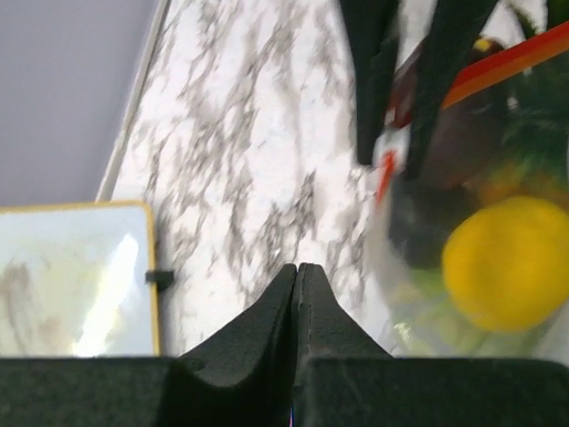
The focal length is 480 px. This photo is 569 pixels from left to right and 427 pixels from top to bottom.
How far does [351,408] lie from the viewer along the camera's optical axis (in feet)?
0.10

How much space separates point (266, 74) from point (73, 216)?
0.28m

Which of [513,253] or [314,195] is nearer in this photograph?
[513,253]

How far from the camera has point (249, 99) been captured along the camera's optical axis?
0.58m

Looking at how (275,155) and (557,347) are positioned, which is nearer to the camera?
(557,347)

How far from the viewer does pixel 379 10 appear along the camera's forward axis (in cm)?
11.8

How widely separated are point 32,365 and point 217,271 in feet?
1.66

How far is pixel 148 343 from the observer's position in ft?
1.71

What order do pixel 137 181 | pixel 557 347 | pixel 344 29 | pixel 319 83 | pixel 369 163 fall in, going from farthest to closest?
pixel 137 181, pixel 319 83, pixel 557 347, pixel 369 163, pixel 344 29

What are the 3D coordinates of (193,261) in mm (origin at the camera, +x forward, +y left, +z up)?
(560, 103, -55)

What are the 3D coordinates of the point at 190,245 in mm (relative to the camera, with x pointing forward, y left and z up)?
(571, 109, -37)

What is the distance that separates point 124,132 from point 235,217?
27.5 cm

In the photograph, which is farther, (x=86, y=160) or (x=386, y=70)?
(x=86, y=160)

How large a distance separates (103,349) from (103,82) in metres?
0.39

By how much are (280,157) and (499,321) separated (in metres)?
0.33

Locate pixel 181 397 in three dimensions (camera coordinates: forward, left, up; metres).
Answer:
(0.036, 0.008, -0.014)

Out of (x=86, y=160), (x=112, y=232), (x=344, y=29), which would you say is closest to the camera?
(x=344, y=29)

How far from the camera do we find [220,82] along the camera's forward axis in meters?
0.62

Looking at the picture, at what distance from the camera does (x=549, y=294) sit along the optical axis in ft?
0.74

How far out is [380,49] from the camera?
0.13 meters

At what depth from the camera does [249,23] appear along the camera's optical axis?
61.7 cm

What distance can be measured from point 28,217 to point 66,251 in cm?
6.0

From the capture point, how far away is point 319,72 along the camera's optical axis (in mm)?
526
